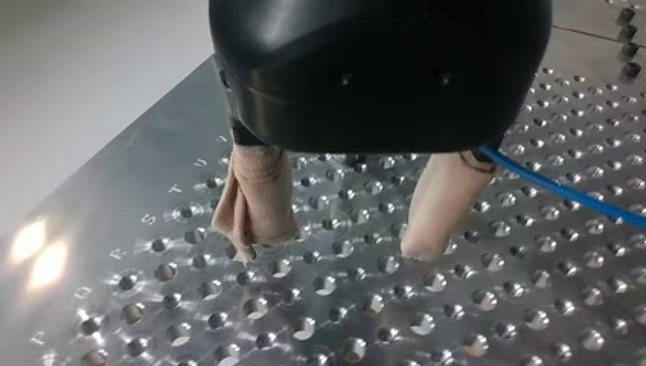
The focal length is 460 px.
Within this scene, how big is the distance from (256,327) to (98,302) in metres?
0.061

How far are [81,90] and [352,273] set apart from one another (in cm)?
19.2

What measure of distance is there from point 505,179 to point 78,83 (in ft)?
0.801

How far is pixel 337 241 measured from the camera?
201 mm

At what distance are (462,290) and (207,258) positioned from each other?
0.105 m

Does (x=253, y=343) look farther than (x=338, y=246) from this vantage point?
No

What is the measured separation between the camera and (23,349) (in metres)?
0.162

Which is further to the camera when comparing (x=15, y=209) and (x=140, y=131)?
(x=140, y=131)

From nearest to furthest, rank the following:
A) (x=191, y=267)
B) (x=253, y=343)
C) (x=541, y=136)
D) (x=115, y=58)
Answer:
(x=253, y=343) < (x=191, y=267) < (x=541, y=136) < (x=115, y=58)

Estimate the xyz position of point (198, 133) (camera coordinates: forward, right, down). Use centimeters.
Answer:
(24.5, -6.8, -3.4)

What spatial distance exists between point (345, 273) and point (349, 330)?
0.025 metres

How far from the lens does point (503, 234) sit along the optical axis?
0.209 metres

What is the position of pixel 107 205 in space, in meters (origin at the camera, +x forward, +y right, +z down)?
(0.208, -0.099, 0.003)

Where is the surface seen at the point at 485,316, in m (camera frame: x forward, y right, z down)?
(0.180, 0.061, 0.046)

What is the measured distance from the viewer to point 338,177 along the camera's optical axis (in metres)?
0.228

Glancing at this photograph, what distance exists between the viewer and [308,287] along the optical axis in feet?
0.607

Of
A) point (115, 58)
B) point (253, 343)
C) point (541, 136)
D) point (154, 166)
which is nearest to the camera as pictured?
point (253, 343)

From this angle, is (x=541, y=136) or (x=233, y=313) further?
(x=541, y=136)

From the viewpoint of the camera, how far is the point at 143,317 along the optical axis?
6.79 inches

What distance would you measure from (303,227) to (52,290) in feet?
0.332

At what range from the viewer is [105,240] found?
0.195 meters

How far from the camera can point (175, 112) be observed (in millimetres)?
256

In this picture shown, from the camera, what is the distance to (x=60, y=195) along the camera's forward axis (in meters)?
0.211
